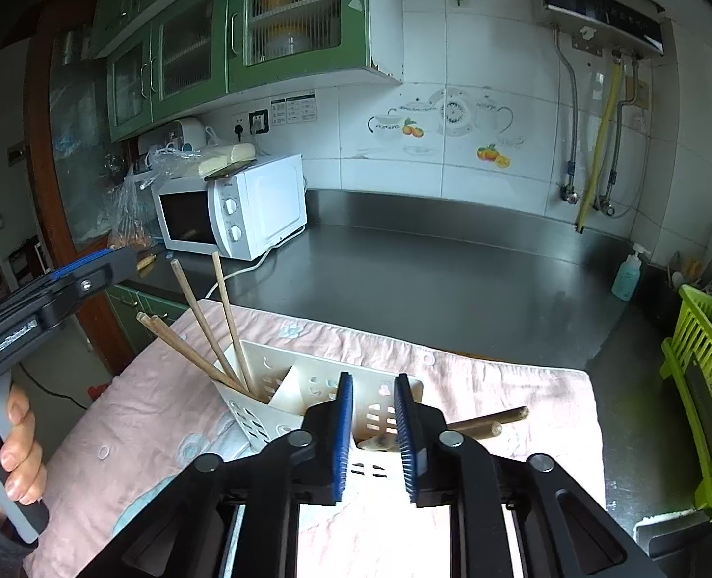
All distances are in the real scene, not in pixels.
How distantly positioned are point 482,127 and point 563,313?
55.5cm

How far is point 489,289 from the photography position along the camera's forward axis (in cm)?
64.8

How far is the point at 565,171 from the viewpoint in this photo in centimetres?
68.0

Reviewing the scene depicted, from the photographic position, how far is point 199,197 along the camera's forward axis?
745mm

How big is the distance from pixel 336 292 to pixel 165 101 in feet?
2.665

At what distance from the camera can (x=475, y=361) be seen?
0.440 metres

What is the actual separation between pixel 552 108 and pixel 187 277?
1144mm

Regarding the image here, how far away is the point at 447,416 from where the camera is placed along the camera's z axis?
36.1 centimetres

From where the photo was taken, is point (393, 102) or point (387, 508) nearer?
point (387, 508)

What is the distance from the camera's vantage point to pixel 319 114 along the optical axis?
86.7cm

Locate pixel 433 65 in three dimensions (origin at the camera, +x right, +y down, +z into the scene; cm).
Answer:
(21.1, -64.6, 67.2)

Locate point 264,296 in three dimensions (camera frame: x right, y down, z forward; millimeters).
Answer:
(-202, 16, 650)

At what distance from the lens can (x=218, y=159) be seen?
803 mm

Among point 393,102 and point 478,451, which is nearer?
point 478,451

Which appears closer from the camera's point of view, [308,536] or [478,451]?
[478,451]

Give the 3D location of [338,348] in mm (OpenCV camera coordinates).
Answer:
(-28, 97, 488)

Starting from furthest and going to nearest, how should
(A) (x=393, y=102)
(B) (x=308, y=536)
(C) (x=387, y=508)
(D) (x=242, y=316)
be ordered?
(A) (x=393, y=102)
(D) (x=242, y=316)
(C) (x=387, y=508)
(B) (x=308, y=536)

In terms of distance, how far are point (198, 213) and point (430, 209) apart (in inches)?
27.39

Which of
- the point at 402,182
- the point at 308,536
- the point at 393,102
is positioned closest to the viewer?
the point at 308,536

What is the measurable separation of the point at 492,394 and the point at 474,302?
0.261 metres

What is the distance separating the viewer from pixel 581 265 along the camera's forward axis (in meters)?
0.762

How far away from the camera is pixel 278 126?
930 millimetres

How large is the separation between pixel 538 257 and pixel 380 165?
0.567 meters
